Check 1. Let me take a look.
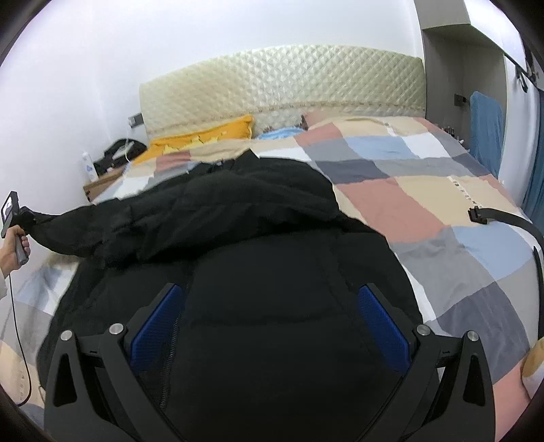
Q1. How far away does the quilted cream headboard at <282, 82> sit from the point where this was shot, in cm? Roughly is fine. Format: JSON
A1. {"value_cm": 92}

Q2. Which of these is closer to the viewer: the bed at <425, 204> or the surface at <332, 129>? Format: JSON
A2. {"value": "bed at <425, 204>"}

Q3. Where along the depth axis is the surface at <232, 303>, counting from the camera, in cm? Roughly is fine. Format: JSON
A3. {"value_cm": 21}

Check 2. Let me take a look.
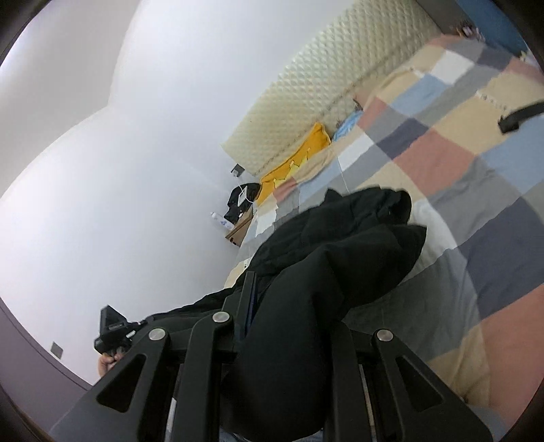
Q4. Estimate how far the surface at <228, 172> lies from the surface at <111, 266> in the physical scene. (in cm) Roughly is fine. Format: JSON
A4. {"value_cm": 126}

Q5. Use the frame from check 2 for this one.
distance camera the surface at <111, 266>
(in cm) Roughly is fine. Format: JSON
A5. {"value_cm": 113}

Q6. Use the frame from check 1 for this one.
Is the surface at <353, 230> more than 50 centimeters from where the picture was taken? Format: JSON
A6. {"value": false}

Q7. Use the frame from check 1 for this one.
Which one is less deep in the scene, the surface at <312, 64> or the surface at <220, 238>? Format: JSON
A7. {"value": "surface at <220, 238>"}

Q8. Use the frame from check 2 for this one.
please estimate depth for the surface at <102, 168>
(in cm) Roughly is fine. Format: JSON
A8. {"value_cm": 131}

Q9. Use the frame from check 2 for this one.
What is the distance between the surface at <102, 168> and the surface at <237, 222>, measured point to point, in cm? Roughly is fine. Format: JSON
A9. {"value_cm": 131}

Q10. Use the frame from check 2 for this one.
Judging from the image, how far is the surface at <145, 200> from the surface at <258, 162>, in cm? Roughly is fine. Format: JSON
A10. {"value_cm": 96}

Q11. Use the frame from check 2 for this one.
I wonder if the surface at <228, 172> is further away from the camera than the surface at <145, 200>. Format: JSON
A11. {"value": true}

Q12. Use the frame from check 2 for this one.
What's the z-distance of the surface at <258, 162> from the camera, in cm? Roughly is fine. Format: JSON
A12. {"value_cm": 154}

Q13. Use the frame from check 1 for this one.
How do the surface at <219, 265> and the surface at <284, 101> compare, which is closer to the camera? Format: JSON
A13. {"value": "surface at <219, 265>"}

